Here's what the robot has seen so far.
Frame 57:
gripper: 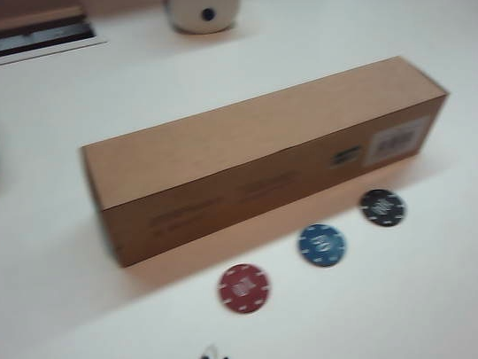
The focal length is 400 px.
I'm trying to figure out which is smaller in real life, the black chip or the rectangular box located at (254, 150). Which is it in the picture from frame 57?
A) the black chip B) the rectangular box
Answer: A
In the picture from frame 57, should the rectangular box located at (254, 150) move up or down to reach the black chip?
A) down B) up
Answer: A
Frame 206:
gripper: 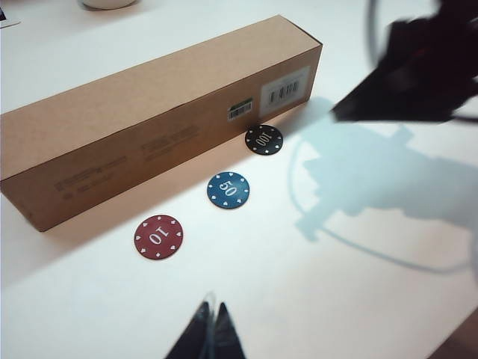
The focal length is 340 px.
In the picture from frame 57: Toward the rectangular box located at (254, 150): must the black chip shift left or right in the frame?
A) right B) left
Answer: B
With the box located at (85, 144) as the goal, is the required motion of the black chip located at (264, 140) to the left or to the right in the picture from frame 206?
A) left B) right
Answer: A
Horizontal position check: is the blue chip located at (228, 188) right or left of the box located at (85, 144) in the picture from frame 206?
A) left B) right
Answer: B
